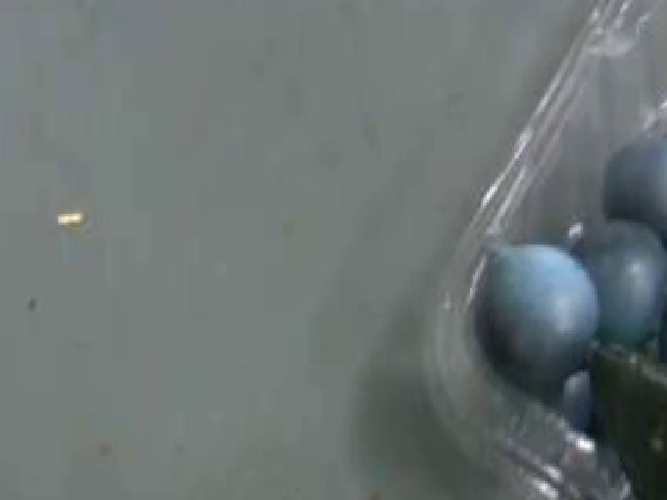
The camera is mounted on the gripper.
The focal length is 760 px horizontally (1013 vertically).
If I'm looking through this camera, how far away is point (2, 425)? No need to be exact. 6 in or so.
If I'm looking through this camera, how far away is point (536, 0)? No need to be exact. 9 in or so.
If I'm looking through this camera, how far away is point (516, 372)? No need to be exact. 6 in or so.
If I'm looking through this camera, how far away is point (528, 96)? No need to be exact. 8 in or so.
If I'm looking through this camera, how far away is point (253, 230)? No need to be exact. 7 in or so.
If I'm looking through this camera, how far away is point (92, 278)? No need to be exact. 7 in or so.
